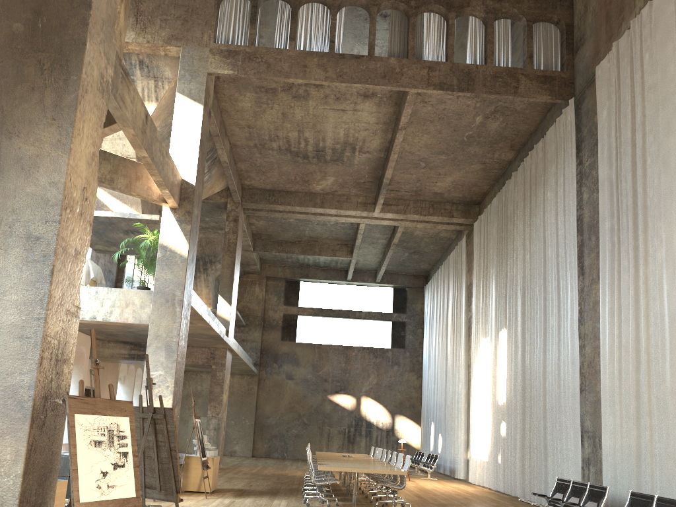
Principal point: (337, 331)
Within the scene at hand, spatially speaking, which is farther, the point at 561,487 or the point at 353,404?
the point at 353,404

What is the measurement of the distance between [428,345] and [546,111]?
44.7ft

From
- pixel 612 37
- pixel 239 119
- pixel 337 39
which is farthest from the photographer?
pixel 239 119

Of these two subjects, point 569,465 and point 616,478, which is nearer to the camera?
point 616,478

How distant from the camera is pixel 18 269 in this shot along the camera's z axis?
4.58 meters

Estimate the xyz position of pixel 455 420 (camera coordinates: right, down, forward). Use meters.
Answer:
(4.14, 3.12, 20.37)

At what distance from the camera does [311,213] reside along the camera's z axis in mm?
20341

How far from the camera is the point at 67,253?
4.81 meters

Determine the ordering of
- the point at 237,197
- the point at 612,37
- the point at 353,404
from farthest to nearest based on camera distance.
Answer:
the point at 353,404
the point at 237,197
the point at 612,37

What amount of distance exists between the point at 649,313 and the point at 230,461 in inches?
689

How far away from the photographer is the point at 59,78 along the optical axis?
16.0 feet

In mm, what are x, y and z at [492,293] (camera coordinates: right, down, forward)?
(4589, -1146, 17270)

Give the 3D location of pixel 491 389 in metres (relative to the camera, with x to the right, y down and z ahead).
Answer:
(4.44, 1.65, 16.78)

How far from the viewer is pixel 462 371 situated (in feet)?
66.0

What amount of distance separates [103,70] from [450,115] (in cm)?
1088

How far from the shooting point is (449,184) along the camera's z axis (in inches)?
728

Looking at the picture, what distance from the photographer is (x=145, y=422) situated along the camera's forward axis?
21.5ft

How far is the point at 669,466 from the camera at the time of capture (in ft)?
27.1

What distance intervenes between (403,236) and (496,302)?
7721 mm

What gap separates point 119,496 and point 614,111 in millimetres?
10337

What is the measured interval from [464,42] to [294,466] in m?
15.9

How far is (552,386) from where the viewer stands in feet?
40.8

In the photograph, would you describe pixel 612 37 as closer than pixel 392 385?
Yes
